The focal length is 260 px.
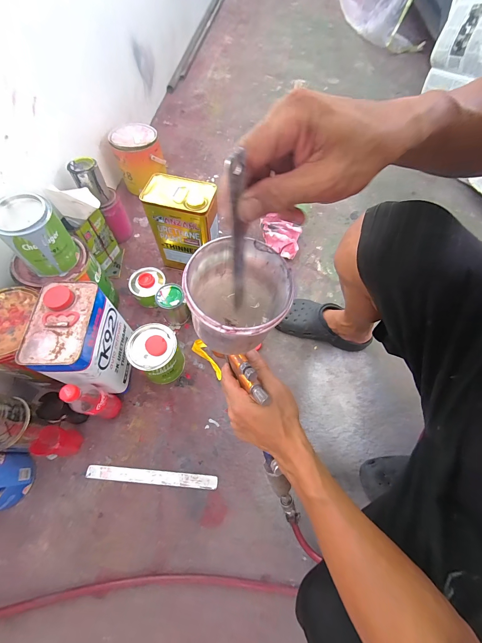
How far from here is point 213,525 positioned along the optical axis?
21.60 inches

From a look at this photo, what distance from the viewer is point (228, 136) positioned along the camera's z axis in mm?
1217

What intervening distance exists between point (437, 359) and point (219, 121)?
1.41m

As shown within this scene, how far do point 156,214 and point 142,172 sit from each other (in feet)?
1.35

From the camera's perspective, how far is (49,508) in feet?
1.85

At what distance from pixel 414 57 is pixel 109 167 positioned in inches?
75.82

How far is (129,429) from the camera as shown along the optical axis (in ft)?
2.07

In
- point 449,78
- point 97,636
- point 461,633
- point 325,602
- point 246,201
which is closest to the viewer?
point 246,201

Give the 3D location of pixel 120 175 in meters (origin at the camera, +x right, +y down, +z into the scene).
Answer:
(-0.466, -0.564, 1.015)

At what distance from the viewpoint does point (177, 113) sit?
1.31 meters

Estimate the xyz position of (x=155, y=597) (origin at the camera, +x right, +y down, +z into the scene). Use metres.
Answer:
(-0.161, 0.518, 0.493)

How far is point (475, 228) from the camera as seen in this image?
97.9 cm

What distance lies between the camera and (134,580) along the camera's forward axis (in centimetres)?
50.4

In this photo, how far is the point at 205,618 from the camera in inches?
19.13

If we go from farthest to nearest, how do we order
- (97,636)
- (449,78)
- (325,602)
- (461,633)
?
1. (449,78)
2. (97,636)
3. (325,602)
4. (461,633)

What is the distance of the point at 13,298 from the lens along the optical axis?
55.5 centimetres

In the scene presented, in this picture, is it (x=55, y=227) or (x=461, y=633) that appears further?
(x=55, y=227)

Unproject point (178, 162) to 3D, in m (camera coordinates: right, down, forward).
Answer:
(-0.253, -0.644, 1.062)

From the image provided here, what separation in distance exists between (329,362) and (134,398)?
0.52 meters

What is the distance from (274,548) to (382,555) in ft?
1.23

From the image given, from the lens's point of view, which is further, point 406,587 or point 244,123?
point 244,123

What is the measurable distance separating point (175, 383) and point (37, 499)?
1.210 ft

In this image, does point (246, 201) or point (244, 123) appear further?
point (244, 123)
